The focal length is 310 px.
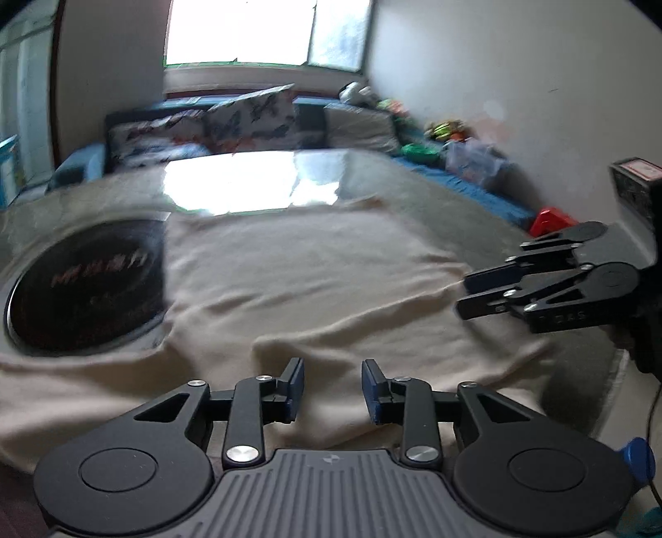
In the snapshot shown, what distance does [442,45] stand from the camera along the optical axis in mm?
1802

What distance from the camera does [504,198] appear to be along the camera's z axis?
5.801ft

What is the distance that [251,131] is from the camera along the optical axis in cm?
170.7

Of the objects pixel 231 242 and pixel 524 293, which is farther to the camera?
pixel 231 242

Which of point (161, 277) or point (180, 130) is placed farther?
point (180, 130)

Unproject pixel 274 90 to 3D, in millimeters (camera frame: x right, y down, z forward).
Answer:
(-394, -1346, 1718)

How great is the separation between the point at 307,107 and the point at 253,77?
0.78 metres

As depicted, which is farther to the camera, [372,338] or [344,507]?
[372,338]

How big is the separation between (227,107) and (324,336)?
1.92 metres

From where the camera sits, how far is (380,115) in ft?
7.01

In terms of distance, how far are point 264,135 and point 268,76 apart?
3.333ft

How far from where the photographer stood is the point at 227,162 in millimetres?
522

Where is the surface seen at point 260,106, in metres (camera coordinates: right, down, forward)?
(-0.464, -1.171, 1.669)

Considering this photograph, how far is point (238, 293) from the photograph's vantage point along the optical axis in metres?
0.23

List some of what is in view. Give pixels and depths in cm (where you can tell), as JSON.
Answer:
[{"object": "dark round glass insert", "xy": [86, 289]}, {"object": "red stool", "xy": [550, 219], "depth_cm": 132.7}]

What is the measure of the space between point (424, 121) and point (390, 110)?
310 millimetres

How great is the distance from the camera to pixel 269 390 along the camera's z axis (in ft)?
0.34

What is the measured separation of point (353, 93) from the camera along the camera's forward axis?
6.892ft
